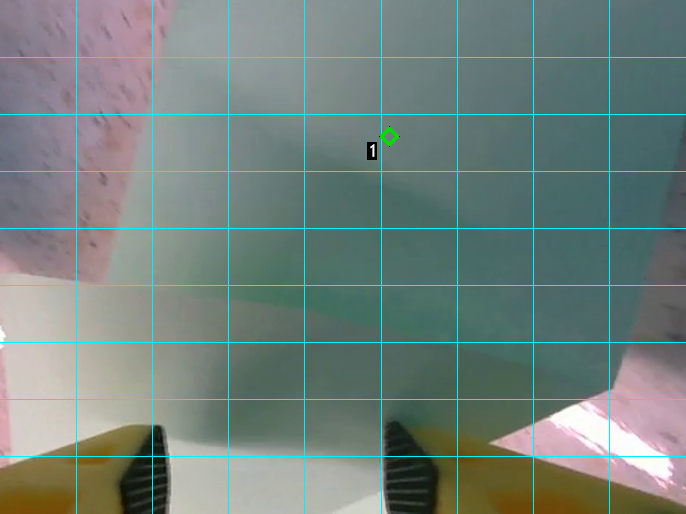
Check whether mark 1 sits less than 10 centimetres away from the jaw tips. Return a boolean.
true
